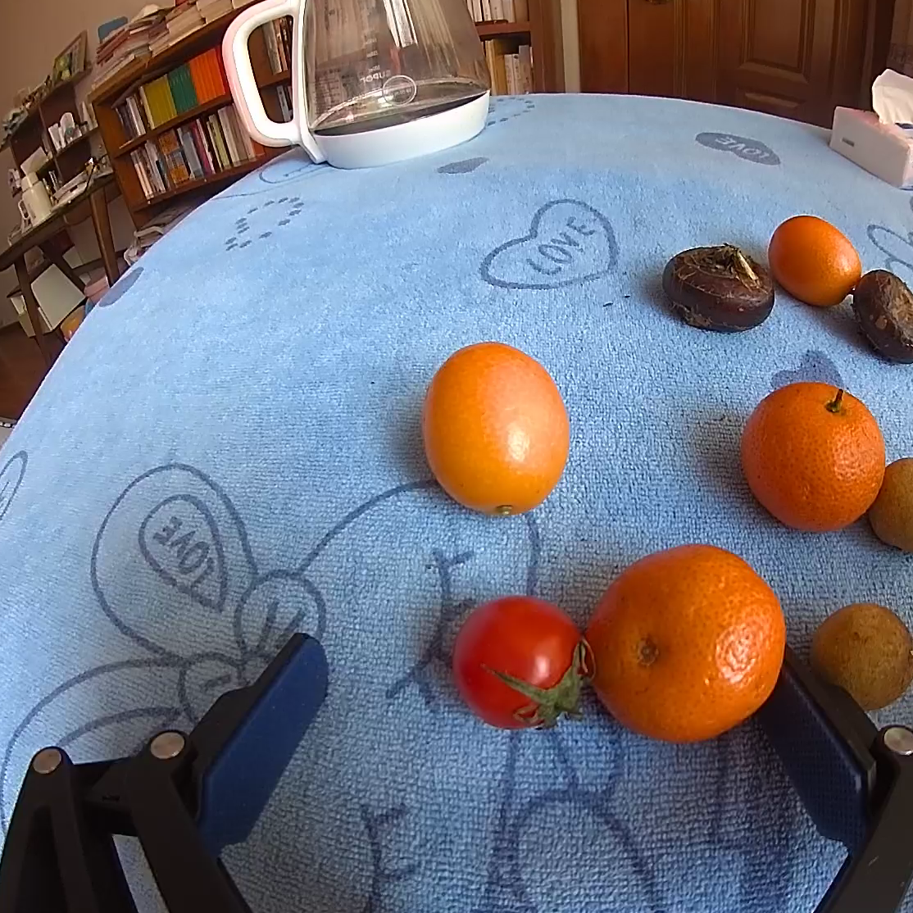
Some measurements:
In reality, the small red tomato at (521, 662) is 0.026 metres wide.
